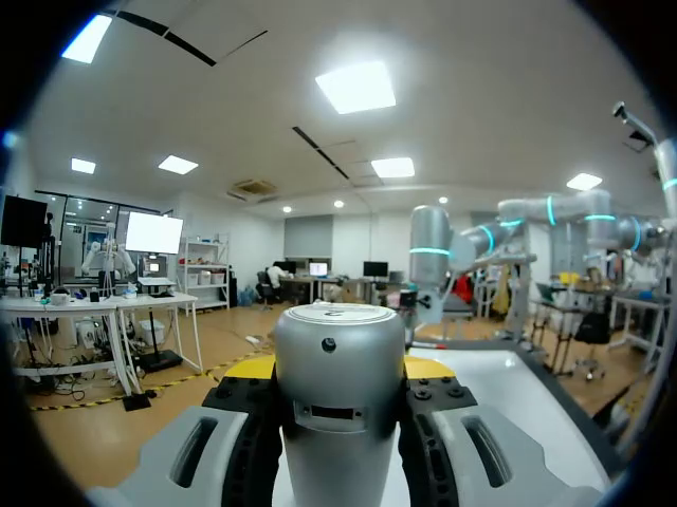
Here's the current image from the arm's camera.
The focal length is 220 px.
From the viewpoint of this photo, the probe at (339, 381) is 6 centimeters away.
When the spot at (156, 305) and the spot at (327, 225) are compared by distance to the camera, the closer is the spot at (156, 305).
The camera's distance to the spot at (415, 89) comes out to 154 centimeters.
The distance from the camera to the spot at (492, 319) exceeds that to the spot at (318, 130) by 138 centimeters.
